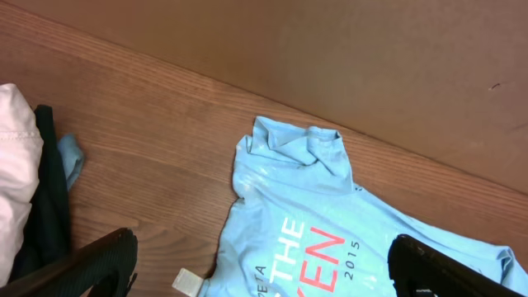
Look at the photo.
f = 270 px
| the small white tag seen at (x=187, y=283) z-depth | 0.36 m. |
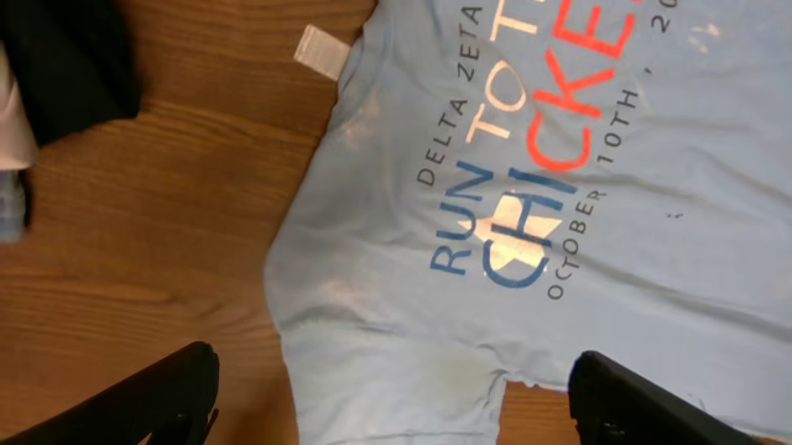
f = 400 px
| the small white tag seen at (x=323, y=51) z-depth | 0.29 m. |
